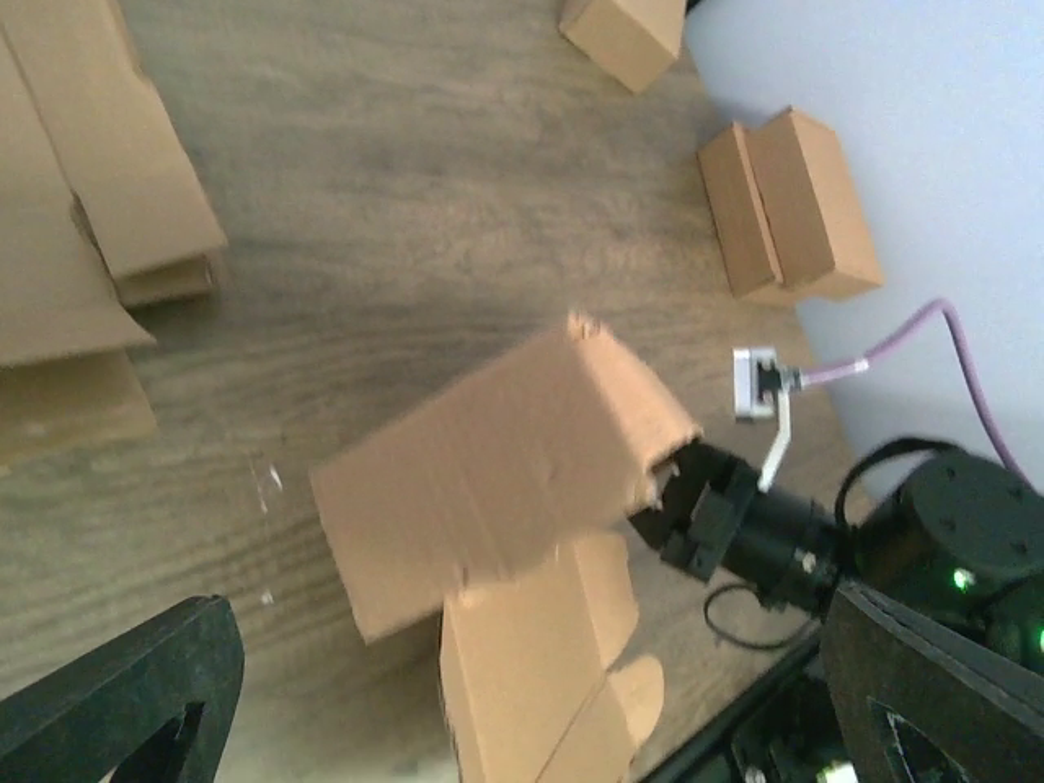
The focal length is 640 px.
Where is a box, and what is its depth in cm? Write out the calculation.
Location: (632, 36)
Opposite edges: (576, 46), (679, 46)
Size in the image = 679 - 576 = 103 px
Actual size ≈ 10.2 cm
Distance from the camera = focal length * actual size / size in the image = 640 * 10.2 / 103 = 63.4 cm
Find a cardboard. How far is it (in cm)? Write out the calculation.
Location: (821, 232)
Opposite edges: (783, 112), (839, 298)
Size in the image = sqrt((839 - 783)^2 + (298 - 112)^2) = 194 px
Actual size ≈ 19.7 cm
Distance from the camera = focal length * actual size / size in the image = 640 * 19.7 / 194 = 65.0 cm
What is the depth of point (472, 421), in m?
0.17
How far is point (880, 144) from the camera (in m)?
0.69
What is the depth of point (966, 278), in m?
0.65
